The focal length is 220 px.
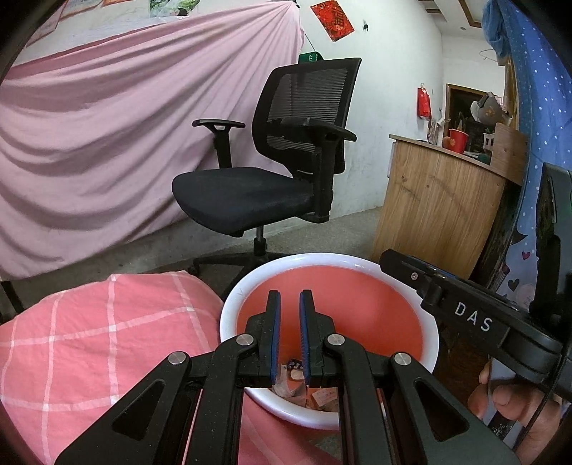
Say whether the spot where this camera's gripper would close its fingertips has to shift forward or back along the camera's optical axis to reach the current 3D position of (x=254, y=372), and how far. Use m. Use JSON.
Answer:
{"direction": "back", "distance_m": 0.066}

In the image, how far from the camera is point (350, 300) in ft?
1.193

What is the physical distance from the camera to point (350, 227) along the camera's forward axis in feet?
5.399

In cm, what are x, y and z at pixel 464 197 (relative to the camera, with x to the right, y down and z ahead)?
(52.6, -13.0, 48.4)

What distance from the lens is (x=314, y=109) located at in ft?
2.165

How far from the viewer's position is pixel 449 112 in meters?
2.341

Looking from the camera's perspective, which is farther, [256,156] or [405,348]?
[256,156]

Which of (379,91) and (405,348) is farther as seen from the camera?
(379,91)

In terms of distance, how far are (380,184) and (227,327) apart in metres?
2.145

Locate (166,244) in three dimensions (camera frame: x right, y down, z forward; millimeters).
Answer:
(-621, 17, 1008)

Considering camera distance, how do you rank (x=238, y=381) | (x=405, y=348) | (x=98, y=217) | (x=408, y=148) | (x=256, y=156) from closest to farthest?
(x=238, y=381) < (x=405, y=348) < (x=408, y=148) < (x=98, y=217) < (x=256, y=156)

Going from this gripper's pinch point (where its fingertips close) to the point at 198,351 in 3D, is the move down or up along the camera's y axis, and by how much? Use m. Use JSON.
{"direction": "down", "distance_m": 0.070}

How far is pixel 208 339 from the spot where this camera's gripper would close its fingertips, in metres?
0.126

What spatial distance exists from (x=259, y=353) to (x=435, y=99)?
3.670 meters

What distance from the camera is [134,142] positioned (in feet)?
2.184

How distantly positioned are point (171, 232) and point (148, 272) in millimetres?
255

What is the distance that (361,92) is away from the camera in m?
1.349

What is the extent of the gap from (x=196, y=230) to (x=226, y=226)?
0.721m

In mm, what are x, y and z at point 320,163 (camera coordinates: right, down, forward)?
(80, -186, 499)

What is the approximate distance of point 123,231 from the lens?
756mm

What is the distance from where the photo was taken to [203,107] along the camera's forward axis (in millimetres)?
796

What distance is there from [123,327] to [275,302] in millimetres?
205

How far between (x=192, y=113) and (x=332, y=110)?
1.980 feet

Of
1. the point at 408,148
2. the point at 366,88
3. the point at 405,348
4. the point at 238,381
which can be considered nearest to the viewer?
the point at 238,381

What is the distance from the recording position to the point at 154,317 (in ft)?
0.678

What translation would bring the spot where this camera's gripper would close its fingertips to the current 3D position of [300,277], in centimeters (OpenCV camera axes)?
(2.2, 2.5, 22.7)

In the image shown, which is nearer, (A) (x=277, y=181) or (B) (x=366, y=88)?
(A) (x=277, y=181)
